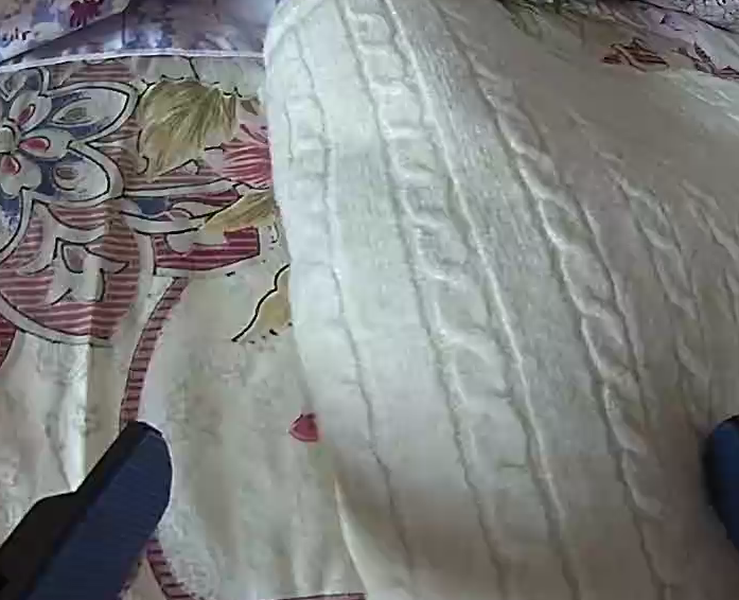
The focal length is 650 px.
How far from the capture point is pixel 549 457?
0.093 meters

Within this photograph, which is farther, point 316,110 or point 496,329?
point 316,110

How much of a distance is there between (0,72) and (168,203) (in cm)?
7.0

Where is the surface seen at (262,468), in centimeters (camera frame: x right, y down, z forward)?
(-2.2, 3.5, 13.0)

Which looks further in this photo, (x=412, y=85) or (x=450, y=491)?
(x=412, y=85)

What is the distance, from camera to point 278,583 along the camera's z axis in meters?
0.120

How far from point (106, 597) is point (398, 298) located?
2.67 inches

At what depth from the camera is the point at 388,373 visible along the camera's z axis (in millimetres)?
106

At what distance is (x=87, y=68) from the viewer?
163 mm

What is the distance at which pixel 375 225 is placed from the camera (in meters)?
0.115

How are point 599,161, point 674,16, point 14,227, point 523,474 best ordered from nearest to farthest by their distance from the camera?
1. point 523,474
2. point 599,161
3. point 14,227
4. point 674,16

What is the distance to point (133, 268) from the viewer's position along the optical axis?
145mm

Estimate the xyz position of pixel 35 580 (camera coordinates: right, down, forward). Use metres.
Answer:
(-0.043, 0.036, 0.070)

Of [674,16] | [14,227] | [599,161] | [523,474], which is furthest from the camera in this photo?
[674,16]

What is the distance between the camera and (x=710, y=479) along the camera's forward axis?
96 mm

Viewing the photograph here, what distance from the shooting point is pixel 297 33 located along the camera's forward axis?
5.78 inches

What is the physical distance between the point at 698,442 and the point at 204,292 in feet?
0.354

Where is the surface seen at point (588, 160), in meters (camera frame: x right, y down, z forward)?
(0.042, -0.027, 0.117)

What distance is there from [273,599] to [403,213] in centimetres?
7.9

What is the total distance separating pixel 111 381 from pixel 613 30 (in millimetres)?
228

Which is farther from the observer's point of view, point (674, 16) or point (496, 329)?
point (674, 16)

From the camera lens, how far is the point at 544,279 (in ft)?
0.340

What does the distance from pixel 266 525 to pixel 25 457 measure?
5.2 centimetres
